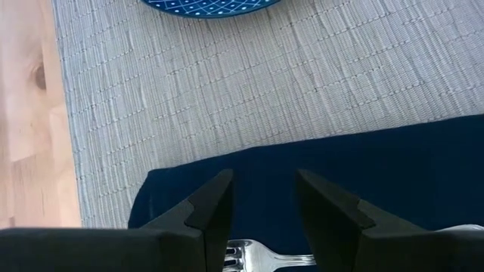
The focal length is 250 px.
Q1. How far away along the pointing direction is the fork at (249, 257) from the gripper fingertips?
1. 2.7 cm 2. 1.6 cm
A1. 1

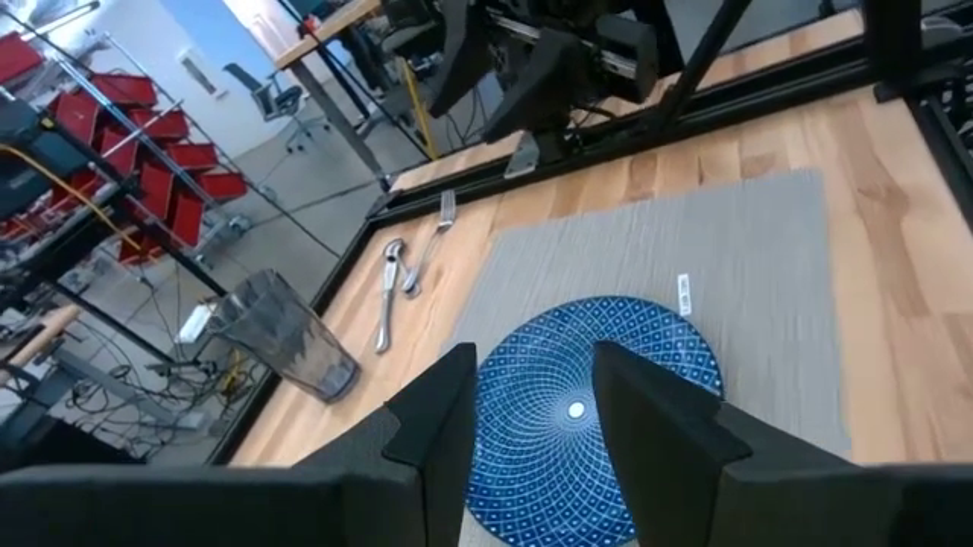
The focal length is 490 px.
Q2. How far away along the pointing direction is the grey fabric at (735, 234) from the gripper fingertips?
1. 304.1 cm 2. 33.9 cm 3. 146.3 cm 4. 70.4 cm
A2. 2

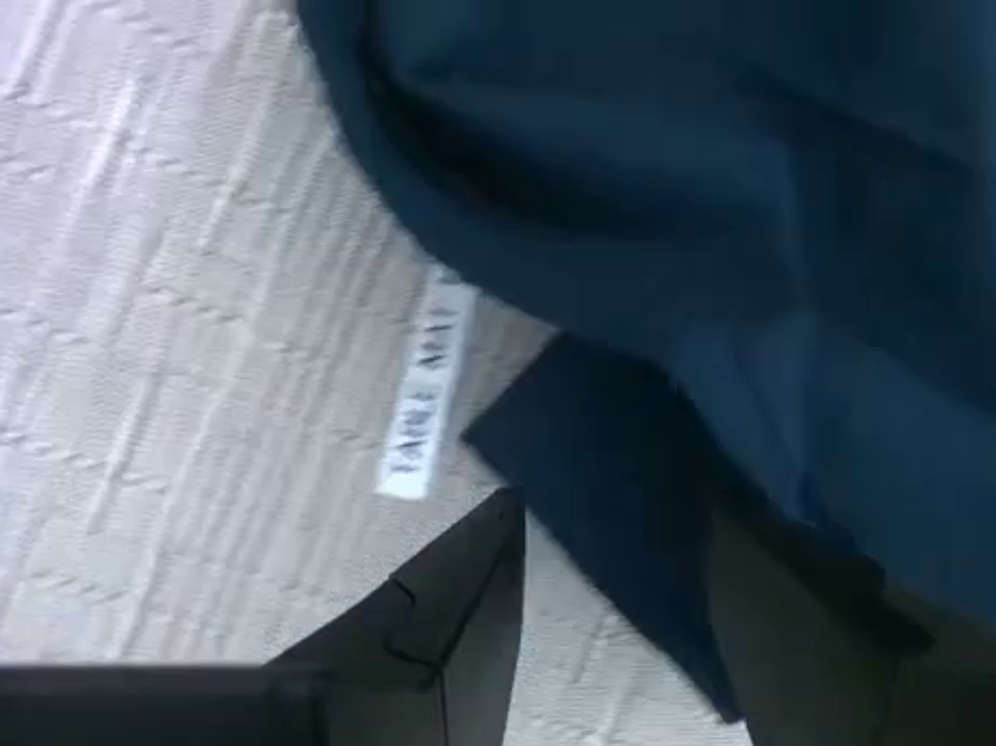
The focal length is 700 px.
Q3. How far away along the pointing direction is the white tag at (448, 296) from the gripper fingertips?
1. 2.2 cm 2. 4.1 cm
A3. 2

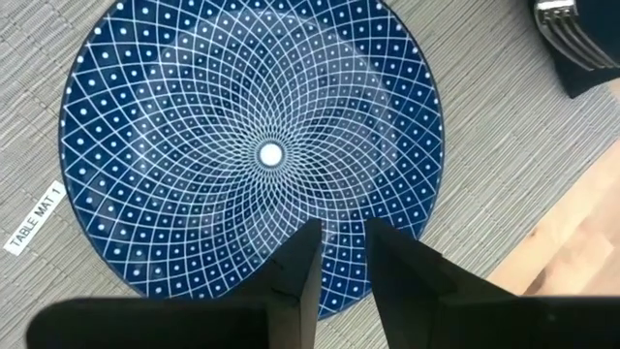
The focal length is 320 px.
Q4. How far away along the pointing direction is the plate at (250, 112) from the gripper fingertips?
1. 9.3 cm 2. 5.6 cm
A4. 1

